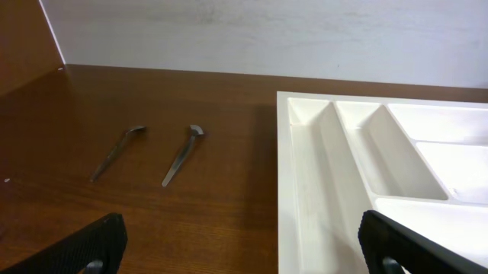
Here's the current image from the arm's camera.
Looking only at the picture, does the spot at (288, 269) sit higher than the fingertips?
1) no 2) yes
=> 1) no
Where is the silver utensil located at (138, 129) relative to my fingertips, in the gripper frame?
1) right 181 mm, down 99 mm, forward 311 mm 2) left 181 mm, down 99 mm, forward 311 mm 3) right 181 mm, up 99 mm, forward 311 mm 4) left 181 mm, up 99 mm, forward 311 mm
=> 2) left 181 mm, down 99 mm, forward 311 mm
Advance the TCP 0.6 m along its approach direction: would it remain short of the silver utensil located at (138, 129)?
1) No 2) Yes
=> 1) No
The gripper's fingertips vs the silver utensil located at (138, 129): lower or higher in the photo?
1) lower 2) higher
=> 1) lower
